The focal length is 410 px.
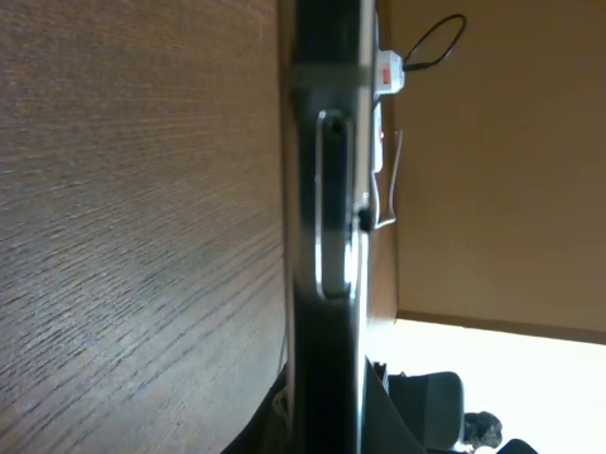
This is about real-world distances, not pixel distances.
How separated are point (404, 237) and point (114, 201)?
2.571ft

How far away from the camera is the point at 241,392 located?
24.6 cm

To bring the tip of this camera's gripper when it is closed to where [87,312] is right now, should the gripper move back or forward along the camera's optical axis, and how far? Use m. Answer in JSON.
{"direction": "forward", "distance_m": 0.051}

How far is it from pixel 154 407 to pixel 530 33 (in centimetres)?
81.2

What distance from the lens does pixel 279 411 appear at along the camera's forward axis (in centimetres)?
6.6

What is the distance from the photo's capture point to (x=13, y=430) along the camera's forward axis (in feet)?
0.403

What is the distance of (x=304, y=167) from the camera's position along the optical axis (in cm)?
5.5

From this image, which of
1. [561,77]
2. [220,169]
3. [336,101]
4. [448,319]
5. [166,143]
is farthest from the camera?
[448,319]

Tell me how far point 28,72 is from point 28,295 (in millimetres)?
66

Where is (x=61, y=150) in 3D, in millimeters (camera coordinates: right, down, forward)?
(-77, -24, 137)

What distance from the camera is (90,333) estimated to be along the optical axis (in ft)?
0.483

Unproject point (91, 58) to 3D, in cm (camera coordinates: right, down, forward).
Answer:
(-7.3, -5.8, 14.7)

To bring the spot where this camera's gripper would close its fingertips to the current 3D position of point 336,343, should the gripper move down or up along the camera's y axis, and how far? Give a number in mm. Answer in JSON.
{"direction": "up", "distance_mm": 17}

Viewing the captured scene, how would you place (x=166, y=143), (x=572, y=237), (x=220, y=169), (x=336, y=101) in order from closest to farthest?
(x=336, y=101)
(x=166, y=143)
(x=220, y=169)
(x=572, y=237)

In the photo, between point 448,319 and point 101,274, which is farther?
point 448,319

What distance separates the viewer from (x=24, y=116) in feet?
0.412

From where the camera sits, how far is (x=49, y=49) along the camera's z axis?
133 millimetres

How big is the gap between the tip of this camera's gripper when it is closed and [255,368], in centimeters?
18.2

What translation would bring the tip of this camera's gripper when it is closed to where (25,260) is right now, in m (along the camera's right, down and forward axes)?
(-0.088, -0.024, 0.031)

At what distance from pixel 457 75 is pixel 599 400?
7.141 ft

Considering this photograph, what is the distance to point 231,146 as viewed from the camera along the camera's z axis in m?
0.236

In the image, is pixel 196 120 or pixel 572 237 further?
pixel 572 237

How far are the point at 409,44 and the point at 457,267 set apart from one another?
0.469 meters

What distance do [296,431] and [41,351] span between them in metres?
0.106

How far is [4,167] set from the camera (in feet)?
0.395

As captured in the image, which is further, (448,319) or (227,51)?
(448,319)

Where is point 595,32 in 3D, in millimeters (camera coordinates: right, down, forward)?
(503, -337, 661)
